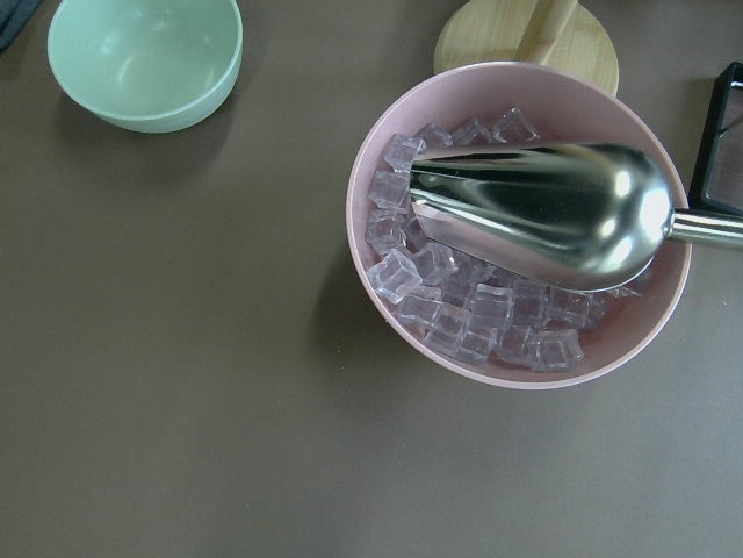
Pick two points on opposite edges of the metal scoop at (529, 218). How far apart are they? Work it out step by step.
Actual span ≈ 16.3 cm
Opposite edges: (419, 221), (715, 214)
Span in pixels = √((715 - 419)² + (221 - 214)²) = 296 px
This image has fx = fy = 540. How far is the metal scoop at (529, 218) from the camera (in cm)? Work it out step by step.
Depth = focal length · actual span / span in pixels = 540 · 16.3 / 296 = 29.7 cm
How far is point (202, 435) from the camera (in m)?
0.362
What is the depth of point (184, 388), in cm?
36.9
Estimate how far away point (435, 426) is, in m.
0.369
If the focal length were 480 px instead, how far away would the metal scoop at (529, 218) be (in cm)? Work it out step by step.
Depth = focal length · actual span / span in pixels = 480 · 16.3 / 296 = 26.4 cm
